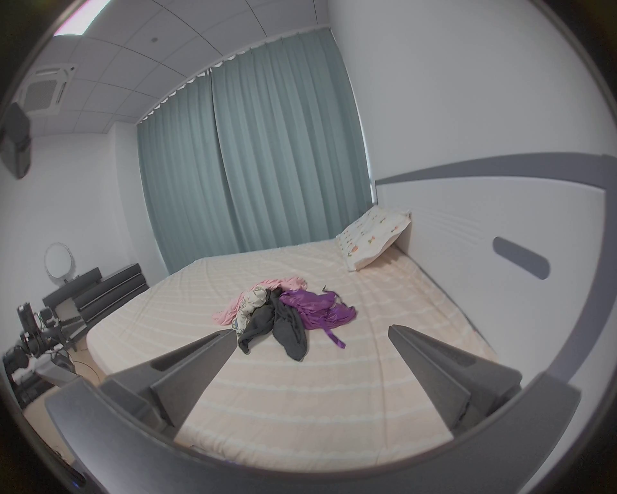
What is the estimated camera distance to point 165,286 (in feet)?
3.723

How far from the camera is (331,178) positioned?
65.05 inches

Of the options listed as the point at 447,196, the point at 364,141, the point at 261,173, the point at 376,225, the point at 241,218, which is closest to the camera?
the point at 447,196

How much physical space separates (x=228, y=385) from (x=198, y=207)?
2235 mm

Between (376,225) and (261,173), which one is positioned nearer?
(376,225)

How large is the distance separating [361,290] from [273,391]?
0.497m

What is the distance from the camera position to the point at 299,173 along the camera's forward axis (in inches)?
65.48

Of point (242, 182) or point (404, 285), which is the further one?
point (242, 182)

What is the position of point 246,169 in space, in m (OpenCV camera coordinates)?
(-0.692, -0.873, 1.719)

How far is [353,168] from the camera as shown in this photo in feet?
5.207

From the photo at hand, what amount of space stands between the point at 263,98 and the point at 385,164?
1.550m

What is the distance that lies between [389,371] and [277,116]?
6.975 feet

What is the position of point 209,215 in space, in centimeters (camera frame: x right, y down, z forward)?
(-128.4, -41.7, 196.9)

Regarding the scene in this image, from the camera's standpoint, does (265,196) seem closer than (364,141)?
No

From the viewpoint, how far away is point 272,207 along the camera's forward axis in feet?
5.978

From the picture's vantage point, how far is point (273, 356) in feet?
1.442

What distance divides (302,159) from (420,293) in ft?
5.231

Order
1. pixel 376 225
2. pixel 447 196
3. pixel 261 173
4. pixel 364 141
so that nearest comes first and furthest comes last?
pixel 447 196 < pixel 376 225 < pixel 364 141 < pixel 261 173

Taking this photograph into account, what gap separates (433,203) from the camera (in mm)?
510

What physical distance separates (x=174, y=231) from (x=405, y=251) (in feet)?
9.546

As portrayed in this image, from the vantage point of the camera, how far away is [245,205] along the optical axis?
6.088 feet

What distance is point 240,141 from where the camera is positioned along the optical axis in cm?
162.3

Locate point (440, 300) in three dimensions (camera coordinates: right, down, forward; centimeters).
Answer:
(45.3, 18.3, 46.2)
